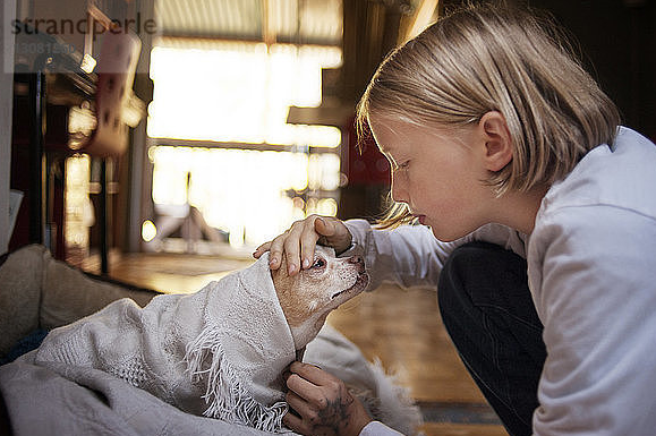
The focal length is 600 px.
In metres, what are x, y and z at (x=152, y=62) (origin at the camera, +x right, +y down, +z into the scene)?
(-0.29, -0.26, 1.00)

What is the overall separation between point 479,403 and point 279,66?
1.66 meters

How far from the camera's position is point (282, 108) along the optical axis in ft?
7.68

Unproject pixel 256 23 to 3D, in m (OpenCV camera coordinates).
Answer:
(-0.24, -0.66, 2.05)

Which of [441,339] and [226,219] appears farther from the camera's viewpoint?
[441,339]

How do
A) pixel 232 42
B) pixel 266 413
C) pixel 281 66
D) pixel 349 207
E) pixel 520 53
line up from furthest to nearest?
pixel 281 66 → pixel 232 42 → pixel 349 207 → pixel 266 413 → pixel 520 53

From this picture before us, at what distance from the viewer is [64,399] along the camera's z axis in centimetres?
61

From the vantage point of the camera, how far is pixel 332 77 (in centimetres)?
303

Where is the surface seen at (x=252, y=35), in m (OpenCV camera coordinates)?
(-0.23, -0.54, 1.78)

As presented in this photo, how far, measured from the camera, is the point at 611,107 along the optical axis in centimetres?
60

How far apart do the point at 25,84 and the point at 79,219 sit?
114 cm

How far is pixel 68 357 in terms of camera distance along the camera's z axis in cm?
75

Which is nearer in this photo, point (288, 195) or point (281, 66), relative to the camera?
point (288, 195)

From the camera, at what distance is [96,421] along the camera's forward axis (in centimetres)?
57

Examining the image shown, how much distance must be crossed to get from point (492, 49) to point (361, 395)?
20.8 inches

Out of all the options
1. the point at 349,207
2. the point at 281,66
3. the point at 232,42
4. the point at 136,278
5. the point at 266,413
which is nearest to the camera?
the point at 266,413

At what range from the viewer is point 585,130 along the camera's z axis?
0.56 metres

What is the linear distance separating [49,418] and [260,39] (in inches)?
63.5

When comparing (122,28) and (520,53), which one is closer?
(520,53)

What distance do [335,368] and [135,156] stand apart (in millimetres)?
1208

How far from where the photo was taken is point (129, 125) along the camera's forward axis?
197 cm

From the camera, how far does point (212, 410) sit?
2.25ft

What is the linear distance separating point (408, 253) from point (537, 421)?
444 millimetres
